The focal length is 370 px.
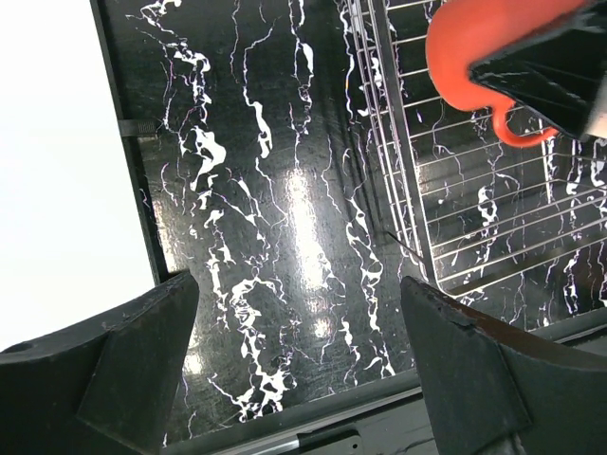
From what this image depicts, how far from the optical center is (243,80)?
342mm

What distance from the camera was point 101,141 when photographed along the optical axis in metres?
0.29

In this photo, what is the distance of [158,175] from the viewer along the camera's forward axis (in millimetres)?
337

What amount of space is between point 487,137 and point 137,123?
14.35 inches

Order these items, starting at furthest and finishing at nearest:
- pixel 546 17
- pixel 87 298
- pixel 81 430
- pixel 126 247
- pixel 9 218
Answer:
pixel 126 247, pixel 87 298, pixel 9 218, pixel 546 17, pixel 81 430

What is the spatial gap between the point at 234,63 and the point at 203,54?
28mm

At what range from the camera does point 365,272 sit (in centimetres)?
40.7

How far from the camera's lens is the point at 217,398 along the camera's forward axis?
388 millimetres

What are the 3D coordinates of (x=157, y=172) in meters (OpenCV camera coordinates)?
(-0.134, -0.053, 0.337)

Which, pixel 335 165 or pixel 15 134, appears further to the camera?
pixel 335 165

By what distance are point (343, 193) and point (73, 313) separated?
26.1 centimetres

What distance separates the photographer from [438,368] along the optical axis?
4.23 inches

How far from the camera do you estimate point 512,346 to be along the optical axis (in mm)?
76

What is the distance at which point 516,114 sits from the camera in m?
0.42

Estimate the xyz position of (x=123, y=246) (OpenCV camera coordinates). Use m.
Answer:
(-0.149, 0.013, 0.303)

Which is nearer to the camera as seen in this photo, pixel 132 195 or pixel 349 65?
pixel 132 195

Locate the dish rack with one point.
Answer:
[398,190]

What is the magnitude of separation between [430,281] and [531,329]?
0.905ft
